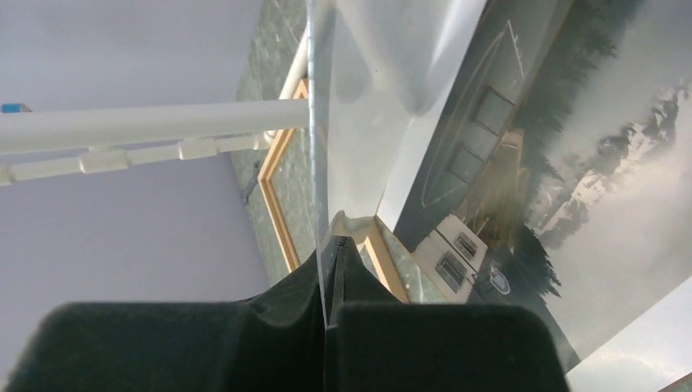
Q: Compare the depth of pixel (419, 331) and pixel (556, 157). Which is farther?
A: Pixel (556, 157).
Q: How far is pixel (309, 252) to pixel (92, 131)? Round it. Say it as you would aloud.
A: Fifty centimetres.
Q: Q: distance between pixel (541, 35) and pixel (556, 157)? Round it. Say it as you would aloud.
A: Nine centimetres.
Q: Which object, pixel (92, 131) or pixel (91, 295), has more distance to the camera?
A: Pixel (91, 295).
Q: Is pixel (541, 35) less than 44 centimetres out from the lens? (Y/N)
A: Y.
